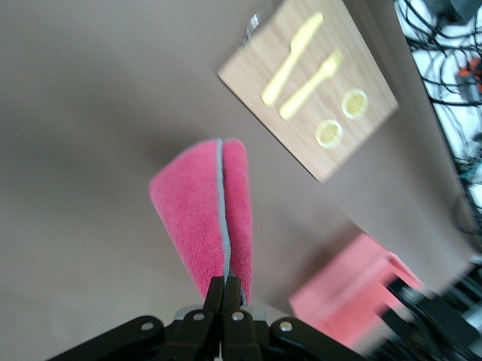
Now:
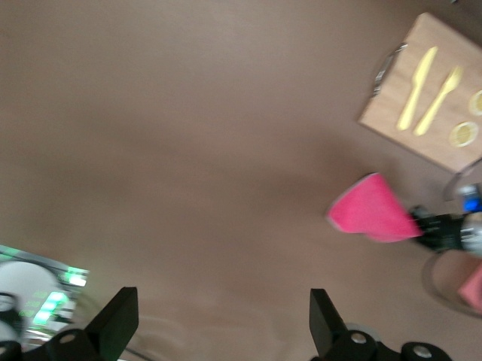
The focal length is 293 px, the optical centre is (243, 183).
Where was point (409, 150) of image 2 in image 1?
[270, 132]
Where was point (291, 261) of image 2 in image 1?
[96, 234]
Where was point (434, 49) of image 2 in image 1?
[320, 17]
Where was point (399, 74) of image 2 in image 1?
[277, 30]
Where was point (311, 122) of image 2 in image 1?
[152, 51]
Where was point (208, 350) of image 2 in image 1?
out of view
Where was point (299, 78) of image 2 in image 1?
out of view
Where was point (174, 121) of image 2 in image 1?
out of view
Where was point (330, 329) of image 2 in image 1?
on the gripper
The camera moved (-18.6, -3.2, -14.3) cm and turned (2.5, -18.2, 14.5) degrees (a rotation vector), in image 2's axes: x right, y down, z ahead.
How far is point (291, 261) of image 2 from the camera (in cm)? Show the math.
Same point in image 1: (96, 234)
Lens distortion: small
Corrected for the turn = (96, 234) rotated by (-2.5, 18.2, -14.5) degrees = (215, 263)
Parallax in x = 215 - 291 = -76 px
Pixels from centre = 215 - 243 = -28 px
Depth = (focal length · move right - pixels from centre · move ahead) / parallax = (293 · (-18.6) - (-28) · (-14.3)) / (-76) = (-5449.8 - 400.4) / (-76) = -5850.2 / (-76) = 77.0 cm
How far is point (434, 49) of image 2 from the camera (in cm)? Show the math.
Same point in image 1: (320, 17)
Lens distortion: small
Corrected for the turn = (320, 17) rotated by (-2.5, 18.2, -14.5) degrees = (377, -13)
Parallax in y = -13 - 49 = -62 px
Pixels from centre = -13 - 183 = -196 px
Depth = (focal length · move down - pixels from centre · move ahead) / parallax = (293 · (-3.2) - (-196) · (-14.3)) / (-62) = (-937.6 - 2802.8) / (-62) = -3740.4 / (-62) = 60.3 cm
